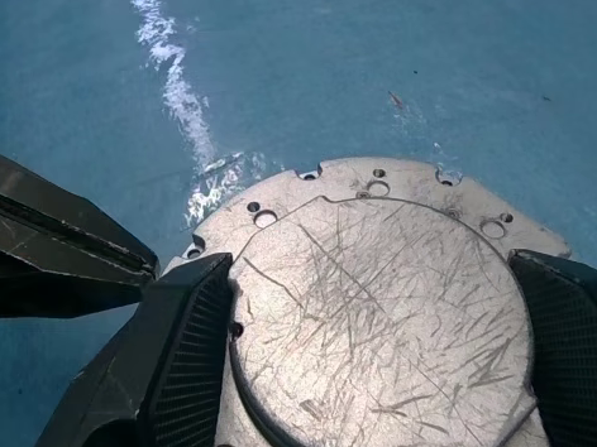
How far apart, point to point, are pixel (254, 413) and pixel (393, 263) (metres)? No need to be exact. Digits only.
0.04
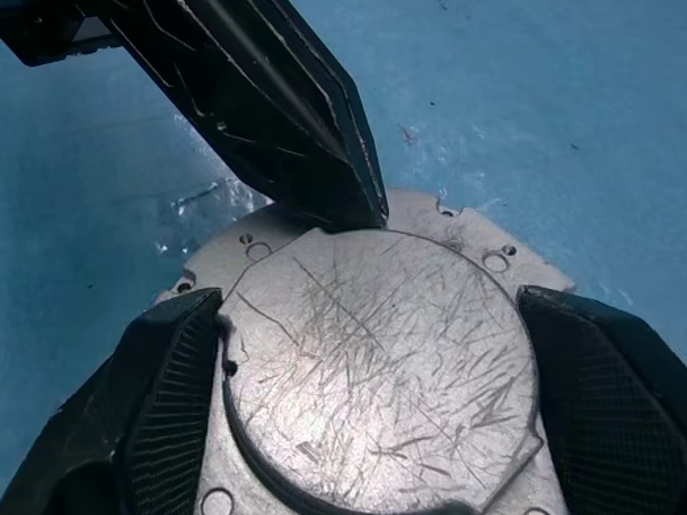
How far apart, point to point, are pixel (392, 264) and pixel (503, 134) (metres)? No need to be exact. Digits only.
0.12
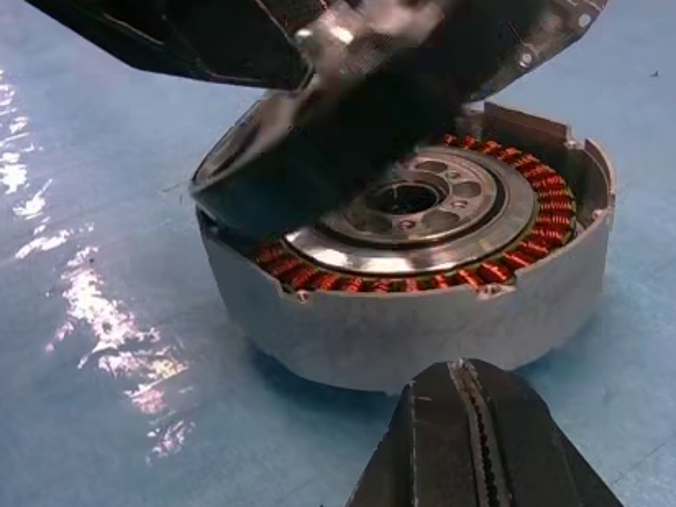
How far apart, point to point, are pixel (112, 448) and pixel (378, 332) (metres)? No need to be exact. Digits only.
0.07
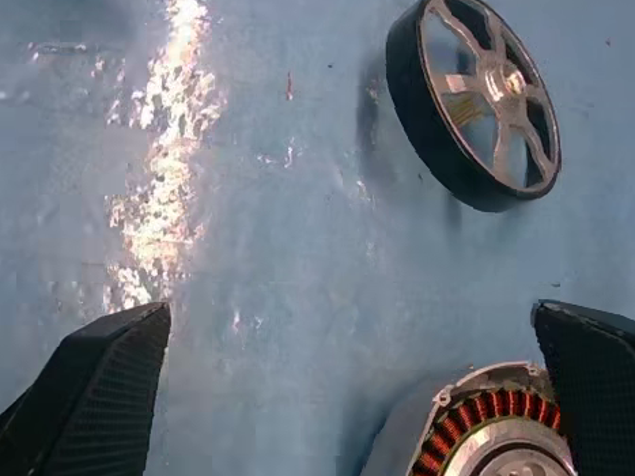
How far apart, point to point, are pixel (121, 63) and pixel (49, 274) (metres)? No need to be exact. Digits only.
0.08
